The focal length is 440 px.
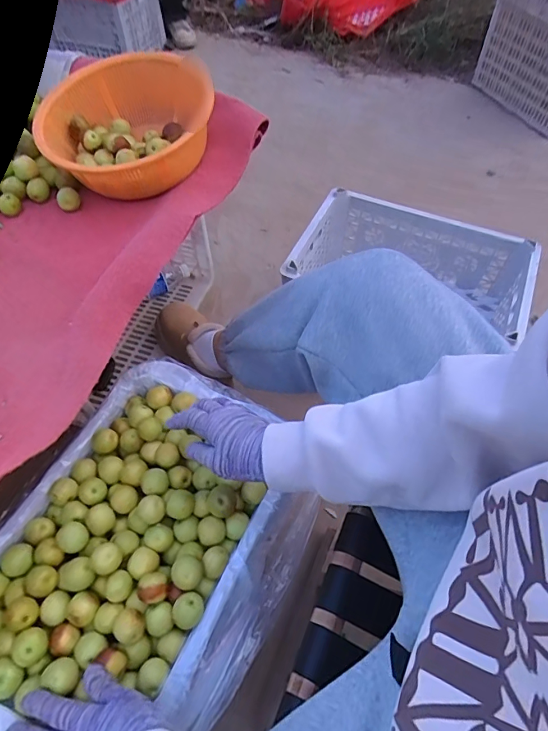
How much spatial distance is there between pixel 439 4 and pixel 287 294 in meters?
1.131

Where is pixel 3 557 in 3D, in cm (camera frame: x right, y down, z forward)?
(-31.9, 22.7, 51.7)

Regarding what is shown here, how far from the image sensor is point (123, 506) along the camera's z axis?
0.546m

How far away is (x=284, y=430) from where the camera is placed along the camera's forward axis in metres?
0.438

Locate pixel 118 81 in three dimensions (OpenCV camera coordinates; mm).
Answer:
(-243, -444, 683)

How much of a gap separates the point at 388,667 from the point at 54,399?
41.4cm

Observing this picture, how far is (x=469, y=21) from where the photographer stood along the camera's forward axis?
48.07 inches

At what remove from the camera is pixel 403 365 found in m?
0.471

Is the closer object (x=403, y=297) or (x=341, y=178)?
(x=403, y=297)

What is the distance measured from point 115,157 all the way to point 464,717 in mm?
705

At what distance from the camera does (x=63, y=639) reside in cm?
46.9

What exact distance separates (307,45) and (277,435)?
4.813 feet

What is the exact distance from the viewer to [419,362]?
46.3 centimetres

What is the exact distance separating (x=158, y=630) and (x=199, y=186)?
56.9cm

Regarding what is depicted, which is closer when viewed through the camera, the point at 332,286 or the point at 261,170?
the point at 332,286

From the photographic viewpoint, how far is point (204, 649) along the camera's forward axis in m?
0.460

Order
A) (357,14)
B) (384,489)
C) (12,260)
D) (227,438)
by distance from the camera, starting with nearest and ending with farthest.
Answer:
1. (384,489)
2. (227,438)
3. (12,260)
4. (357,14)

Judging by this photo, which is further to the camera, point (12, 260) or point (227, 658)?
point (12, 260)

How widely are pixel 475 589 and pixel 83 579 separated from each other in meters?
0.424

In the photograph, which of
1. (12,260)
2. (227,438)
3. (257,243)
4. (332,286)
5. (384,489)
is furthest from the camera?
(257,243)

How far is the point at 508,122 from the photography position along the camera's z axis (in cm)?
134.9

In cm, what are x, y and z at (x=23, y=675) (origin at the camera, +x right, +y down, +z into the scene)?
(-25.9, 32.0, 45.1)

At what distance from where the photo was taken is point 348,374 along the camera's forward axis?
529 mm
